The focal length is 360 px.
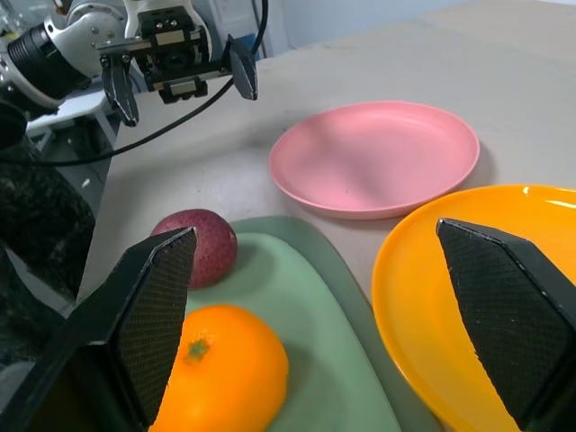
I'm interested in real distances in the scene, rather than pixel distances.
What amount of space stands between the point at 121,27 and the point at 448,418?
366 mm

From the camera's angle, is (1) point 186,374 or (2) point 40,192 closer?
(1) point 186,374

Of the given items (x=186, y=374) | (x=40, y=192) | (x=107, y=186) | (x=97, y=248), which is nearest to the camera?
(x=186, y=374)

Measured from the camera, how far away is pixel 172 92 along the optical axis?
301 millimetres

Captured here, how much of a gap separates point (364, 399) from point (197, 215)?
0.512 feet

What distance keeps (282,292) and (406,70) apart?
1.401 feet

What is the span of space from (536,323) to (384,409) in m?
0.148

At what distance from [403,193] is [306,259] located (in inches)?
4.14

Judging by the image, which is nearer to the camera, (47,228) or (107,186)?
(107,186)

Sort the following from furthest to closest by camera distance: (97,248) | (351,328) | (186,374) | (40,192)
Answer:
(40,192), (97,248), (351,328), (186,374)

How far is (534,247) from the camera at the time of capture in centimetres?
7.5

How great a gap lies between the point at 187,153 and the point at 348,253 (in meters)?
0.274

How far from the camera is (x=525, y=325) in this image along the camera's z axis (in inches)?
2.59

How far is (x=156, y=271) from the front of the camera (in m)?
0.073

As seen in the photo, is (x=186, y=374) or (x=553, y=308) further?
(x=186, y=374)

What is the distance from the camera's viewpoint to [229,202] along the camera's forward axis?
35.9 cm

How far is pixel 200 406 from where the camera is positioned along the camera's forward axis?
154mm

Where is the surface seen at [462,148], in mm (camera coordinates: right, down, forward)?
(165, -62, 327)

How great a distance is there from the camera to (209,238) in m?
0.245

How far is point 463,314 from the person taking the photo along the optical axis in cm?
8.8

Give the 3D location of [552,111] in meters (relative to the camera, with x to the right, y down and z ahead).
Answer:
(0.281, -0.108, 0.368)

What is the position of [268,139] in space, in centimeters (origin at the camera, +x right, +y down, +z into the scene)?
(-1.8, -9.3, 44.2)

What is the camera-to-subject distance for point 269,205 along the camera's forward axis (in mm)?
340
